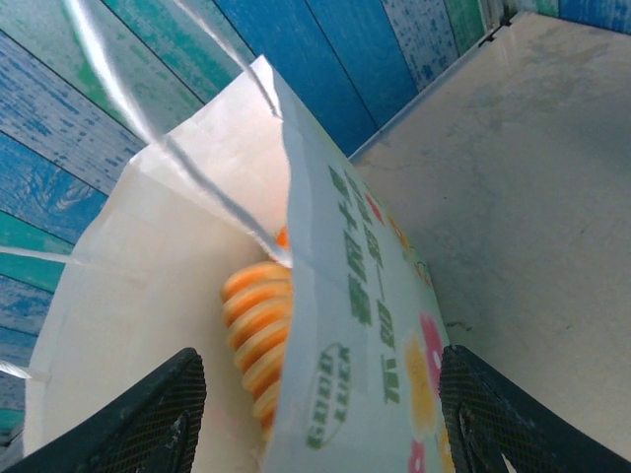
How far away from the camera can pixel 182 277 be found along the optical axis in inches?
10.98

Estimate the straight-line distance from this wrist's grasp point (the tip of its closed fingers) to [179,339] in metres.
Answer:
0.20

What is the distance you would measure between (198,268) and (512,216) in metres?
0.29

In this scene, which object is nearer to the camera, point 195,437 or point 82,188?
point 195,437

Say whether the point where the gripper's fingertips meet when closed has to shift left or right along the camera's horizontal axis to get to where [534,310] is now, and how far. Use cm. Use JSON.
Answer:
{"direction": "right", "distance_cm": 18.4}

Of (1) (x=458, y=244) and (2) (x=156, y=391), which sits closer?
(2) (x=156, y=391)

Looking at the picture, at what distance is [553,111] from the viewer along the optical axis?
403 mm

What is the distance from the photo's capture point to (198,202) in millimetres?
290

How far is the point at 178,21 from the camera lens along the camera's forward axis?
389 mm

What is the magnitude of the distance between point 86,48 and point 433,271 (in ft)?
1.33

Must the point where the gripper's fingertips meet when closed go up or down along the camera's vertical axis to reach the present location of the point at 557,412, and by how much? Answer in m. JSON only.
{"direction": "down", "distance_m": 0.100}

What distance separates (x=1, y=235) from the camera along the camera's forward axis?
44.0 centimetres

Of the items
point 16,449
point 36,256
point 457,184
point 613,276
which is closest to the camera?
point 613,276

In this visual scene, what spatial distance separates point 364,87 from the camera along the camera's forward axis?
530 mm

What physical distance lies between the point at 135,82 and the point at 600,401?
0.50m

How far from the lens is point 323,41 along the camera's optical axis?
1.536 ft

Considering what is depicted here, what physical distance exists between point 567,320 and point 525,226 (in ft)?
0.31

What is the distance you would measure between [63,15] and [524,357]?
50.2cm

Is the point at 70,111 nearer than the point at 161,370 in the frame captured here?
No

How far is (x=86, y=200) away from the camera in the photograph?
457mm

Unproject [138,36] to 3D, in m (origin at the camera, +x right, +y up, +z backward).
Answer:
(-0.178, 0.199, -0.385)

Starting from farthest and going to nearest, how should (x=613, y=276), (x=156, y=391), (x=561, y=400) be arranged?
(x=613, y=276) → (x=561, y=400) → (x=156, y=391)

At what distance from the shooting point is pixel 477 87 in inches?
18.64

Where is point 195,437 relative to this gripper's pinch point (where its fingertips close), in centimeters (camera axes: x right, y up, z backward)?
(-2.9, -1.4, 0.7)

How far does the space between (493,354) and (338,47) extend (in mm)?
389

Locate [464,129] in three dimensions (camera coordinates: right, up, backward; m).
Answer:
(0.176, 0.123, -0.453)

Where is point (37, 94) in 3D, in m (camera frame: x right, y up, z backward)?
(-0.273, 0.138, -0.376)
